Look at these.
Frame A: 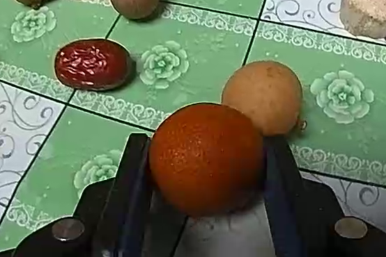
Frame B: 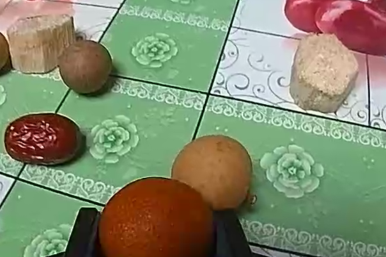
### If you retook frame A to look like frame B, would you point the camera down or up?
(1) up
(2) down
1

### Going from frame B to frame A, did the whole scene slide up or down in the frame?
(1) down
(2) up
2

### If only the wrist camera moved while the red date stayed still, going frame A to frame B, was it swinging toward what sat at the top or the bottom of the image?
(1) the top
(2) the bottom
1

